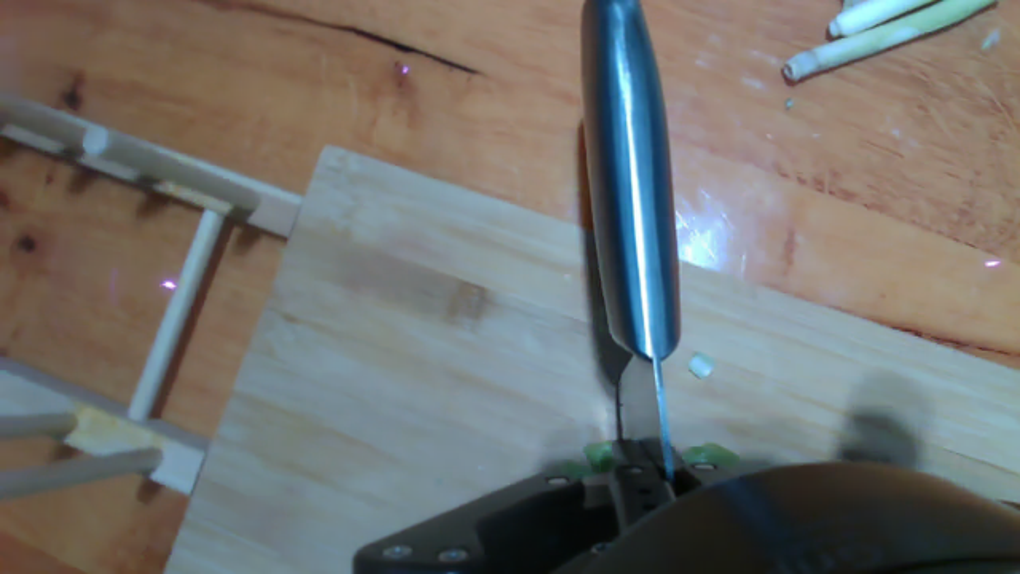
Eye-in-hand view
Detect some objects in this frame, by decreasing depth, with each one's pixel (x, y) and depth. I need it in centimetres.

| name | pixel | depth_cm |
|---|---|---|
| wooden rack | [118, 439] | 30.8 |
| wooden cutting board | [421, 348] | 29.4 |
| small white vegetable piece | [845, 48] | 29.3 |
| small white vegetable piece | [702, 365] | 27.8 |

